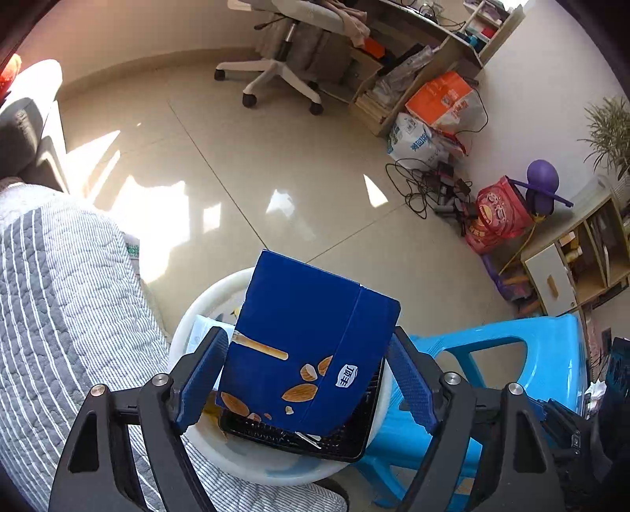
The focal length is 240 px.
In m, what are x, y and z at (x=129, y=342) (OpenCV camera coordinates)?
(-0.153, 0.066, 0.158)

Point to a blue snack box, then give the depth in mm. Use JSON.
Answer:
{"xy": [312, 338], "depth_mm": 100}

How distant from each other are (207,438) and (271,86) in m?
1.263

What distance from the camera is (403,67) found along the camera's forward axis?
71.8 cm

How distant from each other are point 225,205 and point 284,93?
0.758 m

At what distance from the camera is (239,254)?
52.5 cm

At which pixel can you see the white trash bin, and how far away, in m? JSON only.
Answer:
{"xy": [205, 302], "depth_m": 0.161}

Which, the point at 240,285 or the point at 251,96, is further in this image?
the point at 251,96

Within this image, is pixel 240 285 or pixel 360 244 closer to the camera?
pixel 240 285

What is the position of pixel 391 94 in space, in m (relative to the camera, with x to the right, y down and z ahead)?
(0.388, -0.790, 0.868)

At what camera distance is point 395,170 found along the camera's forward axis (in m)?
0.944

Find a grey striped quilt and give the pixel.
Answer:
(59,315)

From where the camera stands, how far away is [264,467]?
13.2 cm

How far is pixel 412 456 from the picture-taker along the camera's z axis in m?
0.239

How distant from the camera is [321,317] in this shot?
0.100m

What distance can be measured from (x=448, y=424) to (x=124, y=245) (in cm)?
29.6

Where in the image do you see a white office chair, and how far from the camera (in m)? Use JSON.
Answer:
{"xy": [284, 75], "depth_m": 0.827}

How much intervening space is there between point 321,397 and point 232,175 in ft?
2.093

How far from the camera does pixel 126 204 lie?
456 mm

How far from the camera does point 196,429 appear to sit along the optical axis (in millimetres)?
127
